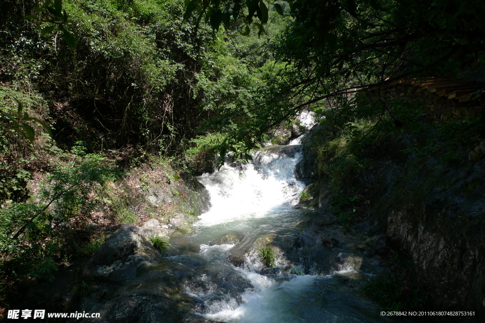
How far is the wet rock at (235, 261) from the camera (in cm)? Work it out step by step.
Edges: (227, 259), (244, 262)
True size ≈ 37.8 cm
Apparent size = √((244 - 227)² + (262 - 259)²) = 17 px
Focal length ≈ 250 px
Distance = focal length · true size / apparent size = 250 · 37.8 / 17 = 555.9 cm
